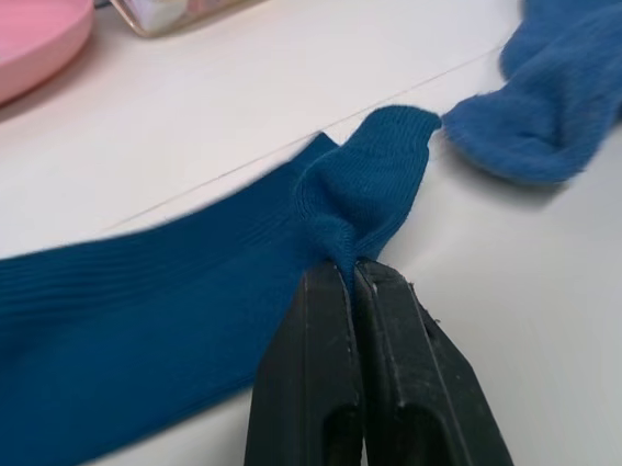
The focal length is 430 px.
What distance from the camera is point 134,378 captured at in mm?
112

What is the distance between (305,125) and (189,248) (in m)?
0.097

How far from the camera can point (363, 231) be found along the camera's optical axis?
4.38 inches

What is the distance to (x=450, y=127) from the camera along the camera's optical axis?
0.170 m

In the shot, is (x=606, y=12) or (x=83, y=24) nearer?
(x=606, y=12)

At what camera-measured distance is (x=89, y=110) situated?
0.795 ft

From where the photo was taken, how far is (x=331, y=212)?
0.113 m

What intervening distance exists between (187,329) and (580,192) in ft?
0.474

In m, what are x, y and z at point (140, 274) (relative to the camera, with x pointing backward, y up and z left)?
(-0.133, -0.013, 0.053)

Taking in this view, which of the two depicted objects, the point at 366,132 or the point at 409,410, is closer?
the point at 409,410

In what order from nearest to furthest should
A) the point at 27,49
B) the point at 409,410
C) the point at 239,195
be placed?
the point at 409,410, the point at 239,195, the point at 27,49

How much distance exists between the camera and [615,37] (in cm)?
15.8

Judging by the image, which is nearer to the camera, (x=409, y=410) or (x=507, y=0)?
(x=409, y=410)

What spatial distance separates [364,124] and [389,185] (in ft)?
0.083

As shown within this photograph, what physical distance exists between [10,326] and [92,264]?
27 mm

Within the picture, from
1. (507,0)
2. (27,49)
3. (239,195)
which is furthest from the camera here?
(507,0)

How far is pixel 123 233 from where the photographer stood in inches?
6.51

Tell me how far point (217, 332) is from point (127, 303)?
0.031m

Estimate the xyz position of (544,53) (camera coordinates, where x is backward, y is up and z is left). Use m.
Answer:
(-0.186, 0.078, -0.101)

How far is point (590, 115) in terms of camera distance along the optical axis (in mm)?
140

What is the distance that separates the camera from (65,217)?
0.176 m

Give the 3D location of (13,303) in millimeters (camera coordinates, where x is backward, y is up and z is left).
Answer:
(-121, -20, 85)

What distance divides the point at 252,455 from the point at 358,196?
0.226 feet
